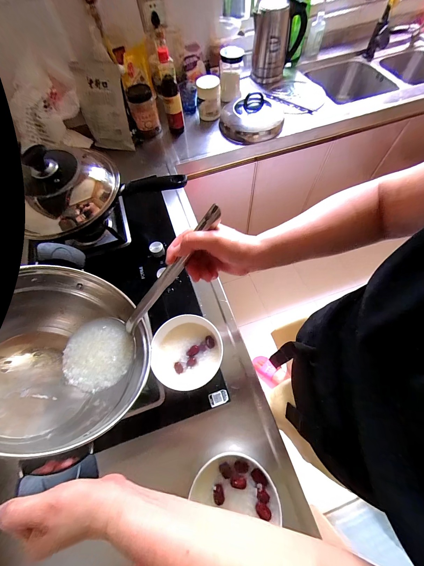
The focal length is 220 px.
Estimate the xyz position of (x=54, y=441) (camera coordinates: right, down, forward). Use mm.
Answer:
(-255, 257, 362)

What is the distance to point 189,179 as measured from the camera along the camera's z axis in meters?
0.917

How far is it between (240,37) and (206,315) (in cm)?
121.5

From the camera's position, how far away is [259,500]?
36.9 cm

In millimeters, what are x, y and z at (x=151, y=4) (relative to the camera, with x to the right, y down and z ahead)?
(-212, -972, 782)

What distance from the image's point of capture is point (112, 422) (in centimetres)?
31.1

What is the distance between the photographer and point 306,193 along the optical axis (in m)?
1.252

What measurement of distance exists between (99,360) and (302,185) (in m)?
1.232

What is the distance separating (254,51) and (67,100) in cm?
88.0

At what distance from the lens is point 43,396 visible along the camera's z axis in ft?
1.308

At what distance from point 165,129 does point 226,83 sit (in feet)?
1.036

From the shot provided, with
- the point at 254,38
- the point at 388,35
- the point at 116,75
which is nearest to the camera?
the point at 116,75

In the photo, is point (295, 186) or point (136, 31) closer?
point (136, 31)

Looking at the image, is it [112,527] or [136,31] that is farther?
[136,31]

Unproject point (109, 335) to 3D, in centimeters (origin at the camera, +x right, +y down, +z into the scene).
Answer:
(-18.0, 9.2, 39.2)

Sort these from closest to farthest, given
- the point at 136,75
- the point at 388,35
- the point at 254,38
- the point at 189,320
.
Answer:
the point at 189,320 < the point at 136,75 < the point at 254,38 < the point at 388,35

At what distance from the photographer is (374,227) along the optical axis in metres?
0.310

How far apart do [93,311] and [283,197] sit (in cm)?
109.8

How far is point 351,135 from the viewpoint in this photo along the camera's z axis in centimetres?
95.6

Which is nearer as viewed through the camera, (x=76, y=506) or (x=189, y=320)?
(x=76, y=506)

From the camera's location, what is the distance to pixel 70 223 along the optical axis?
1.795 ft

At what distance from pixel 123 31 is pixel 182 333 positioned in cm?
120.6

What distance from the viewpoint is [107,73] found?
2.228 feet
